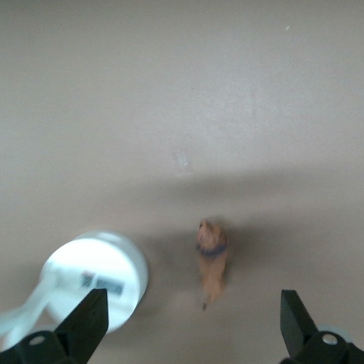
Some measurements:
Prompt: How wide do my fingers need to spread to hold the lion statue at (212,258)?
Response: I'd say 2.9cm.

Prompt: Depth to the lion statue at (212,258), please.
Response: I'd estimate 30.5cm.

